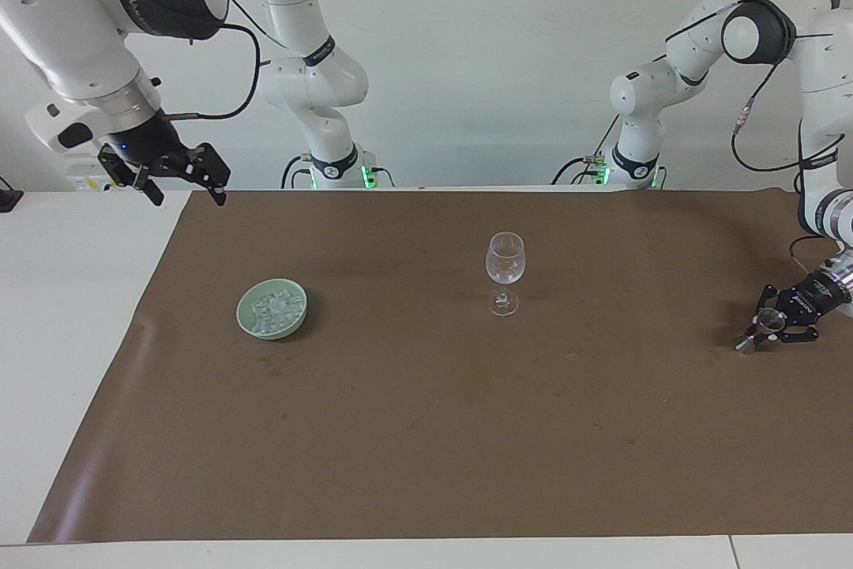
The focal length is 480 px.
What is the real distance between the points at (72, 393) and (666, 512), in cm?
109.2
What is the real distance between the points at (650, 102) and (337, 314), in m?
0.84
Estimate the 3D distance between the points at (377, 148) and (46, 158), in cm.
123.5
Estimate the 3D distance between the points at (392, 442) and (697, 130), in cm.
165.5
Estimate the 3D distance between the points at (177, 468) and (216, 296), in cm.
36.2
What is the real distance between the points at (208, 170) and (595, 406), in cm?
74.6
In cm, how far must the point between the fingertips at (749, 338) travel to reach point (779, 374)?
9.5
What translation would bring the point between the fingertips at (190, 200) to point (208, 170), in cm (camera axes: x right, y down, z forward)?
6.7, -2.8, -7.1
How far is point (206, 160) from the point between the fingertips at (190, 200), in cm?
11.5
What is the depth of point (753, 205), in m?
1.24
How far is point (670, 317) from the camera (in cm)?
103.1
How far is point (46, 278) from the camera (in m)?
1.06
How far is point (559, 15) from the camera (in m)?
1.50
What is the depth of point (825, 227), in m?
0.93
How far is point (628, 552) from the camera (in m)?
0.77
